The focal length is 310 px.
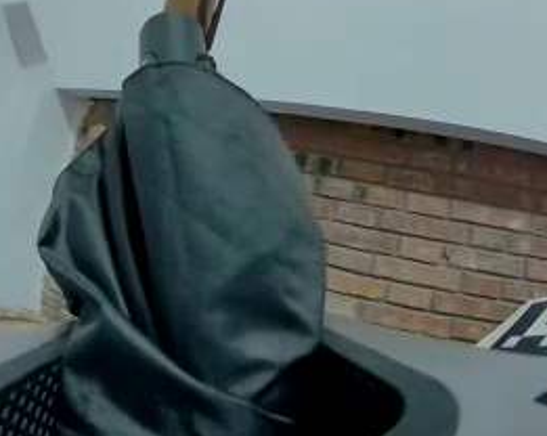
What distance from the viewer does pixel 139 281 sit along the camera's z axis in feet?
0.256

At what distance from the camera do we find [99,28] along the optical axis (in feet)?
2.681

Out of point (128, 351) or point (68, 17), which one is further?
point (68, 17)

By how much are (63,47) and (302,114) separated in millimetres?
861

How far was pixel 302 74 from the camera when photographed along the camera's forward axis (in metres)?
0.748

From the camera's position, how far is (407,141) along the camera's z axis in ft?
2.746

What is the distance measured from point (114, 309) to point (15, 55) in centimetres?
114.3

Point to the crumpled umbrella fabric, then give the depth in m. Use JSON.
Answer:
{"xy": [191, 269], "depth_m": 0.079}

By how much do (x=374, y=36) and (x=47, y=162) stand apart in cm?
106.9

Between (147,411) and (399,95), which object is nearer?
(147,411)

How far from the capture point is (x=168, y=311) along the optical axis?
0.258 feet

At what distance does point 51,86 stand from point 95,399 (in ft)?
3.680

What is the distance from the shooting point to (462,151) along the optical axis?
2.681 ft

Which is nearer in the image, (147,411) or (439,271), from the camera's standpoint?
(147,411)

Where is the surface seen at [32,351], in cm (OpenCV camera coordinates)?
(-6.3, 4.0, 6.9)

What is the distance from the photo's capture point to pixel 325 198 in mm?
855

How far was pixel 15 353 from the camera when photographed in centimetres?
6.5

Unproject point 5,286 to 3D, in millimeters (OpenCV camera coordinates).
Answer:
(-860, 265, 804)
